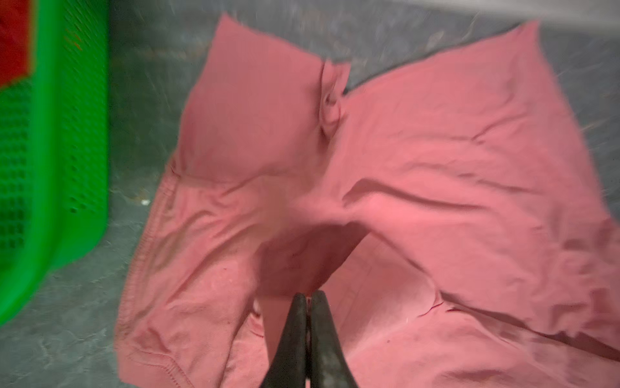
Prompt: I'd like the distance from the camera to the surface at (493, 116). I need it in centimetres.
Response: 28.7

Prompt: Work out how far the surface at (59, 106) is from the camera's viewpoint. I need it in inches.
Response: 6.1

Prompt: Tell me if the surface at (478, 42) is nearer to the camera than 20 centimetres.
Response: nope

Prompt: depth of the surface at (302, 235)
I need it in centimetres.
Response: 23.0

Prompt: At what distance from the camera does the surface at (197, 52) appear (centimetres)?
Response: 24.3

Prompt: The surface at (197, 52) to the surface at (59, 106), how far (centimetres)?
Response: 13.4

